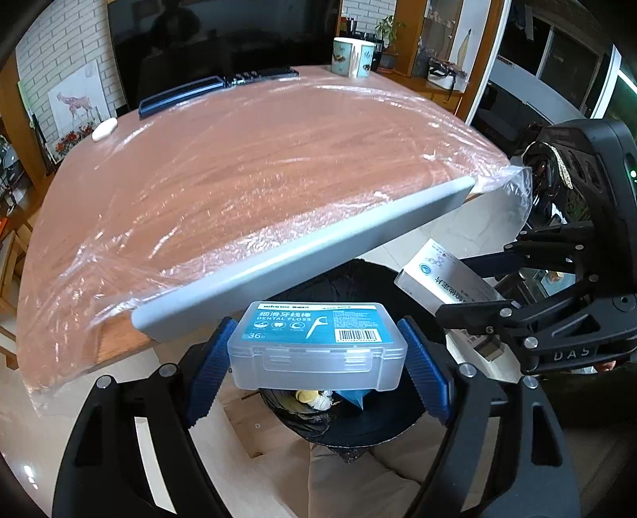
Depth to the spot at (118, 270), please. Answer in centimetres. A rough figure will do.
Roughly 14 cm from the viewpoint.
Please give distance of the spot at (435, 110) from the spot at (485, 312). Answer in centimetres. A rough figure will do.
I'd say 39 cm.
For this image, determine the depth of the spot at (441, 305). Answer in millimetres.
Approximately 139 mm.
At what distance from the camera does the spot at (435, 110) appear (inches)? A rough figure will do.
The spot at (435, 110) sits about 13 in away.
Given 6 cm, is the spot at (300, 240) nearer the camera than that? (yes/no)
no
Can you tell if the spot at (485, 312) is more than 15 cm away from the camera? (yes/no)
no
